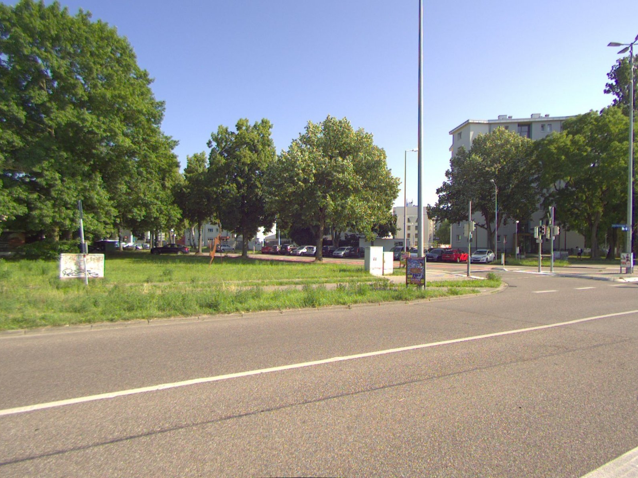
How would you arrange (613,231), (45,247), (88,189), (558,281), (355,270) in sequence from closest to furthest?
(558,281) < (355,270) < (88,189) < (45,247) < (613,231)

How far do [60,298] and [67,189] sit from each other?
75.0 feet

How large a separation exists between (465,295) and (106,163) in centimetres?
3514

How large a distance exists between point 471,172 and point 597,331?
53.1 m

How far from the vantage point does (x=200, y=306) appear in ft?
28.6

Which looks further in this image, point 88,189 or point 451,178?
point 451,178

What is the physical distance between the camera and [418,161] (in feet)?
43.8

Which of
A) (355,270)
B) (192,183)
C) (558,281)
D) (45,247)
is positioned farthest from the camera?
(192,183)

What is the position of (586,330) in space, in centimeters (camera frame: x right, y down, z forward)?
(493, 162, 742)

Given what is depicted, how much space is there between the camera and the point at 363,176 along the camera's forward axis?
30.1m

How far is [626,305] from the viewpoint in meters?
10.5

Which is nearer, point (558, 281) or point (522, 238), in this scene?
point (558, 281)

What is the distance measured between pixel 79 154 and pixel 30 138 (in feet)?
12.3

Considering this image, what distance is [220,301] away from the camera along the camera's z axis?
890 centimetres

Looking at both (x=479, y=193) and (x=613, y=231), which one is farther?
(x=613, y=231)

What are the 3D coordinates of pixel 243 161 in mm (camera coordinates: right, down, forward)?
(-7698, -7576, 39868)

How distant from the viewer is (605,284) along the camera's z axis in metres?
16.8

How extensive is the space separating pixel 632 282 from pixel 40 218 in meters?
36.1

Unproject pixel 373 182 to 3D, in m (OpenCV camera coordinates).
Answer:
(4.63, -4.70, 34.16)

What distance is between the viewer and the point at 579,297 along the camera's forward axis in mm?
12198

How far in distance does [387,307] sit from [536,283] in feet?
34.6

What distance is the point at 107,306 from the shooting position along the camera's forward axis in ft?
26.1

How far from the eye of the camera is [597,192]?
54.5 meters
